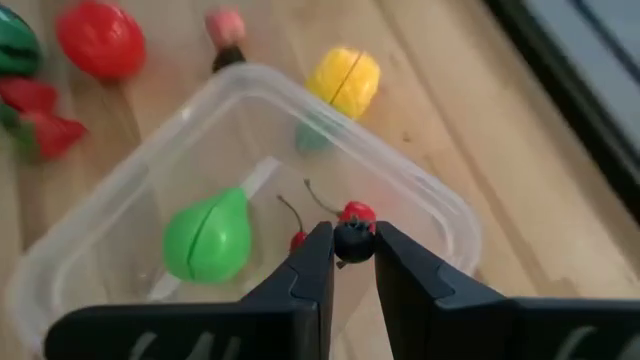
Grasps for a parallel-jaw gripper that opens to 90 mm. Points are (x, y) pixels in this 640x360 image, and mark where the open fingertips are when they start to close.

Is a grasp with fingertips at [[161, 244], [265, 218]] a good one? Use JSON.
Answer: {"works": true}

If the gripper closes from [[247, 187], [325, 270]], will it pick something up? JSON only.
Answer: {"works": false, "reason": "slips"}

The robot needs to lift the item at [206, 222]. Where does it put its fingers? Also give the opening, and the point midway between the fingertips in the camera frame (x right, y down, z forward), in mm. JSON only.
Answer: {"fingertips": [[177, 295], [255, 181]], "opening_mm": 87, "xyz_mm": [-69, 35, 214]}

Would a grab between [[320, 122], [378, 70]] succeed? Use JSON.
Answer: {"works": true}

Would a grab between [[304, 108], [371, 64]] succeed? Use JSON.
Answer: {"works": true}

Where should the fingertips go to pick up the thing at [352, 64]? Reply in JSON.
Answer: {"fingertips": [[292, 80], [387, 95]]}

